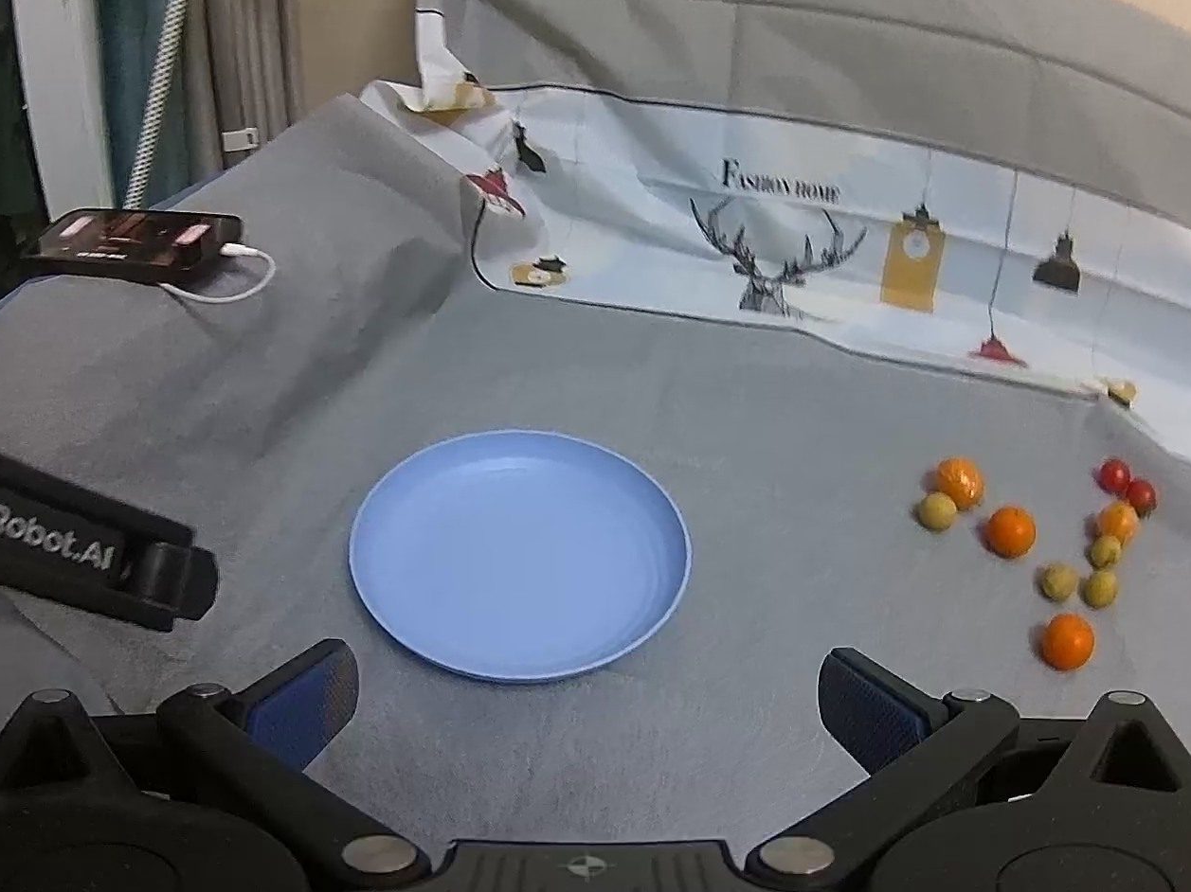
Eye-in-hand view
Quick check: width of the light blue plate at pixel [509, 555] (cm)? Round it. 20 cm
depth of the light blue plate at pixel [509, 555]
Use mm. 421 mm
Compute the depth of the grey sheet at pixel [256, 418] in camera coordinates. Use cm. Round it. 43 cm
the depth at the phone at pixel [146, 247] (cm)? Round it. 37 cm
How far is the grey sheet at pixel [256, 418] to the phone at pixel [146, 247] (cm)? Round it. 14 cm
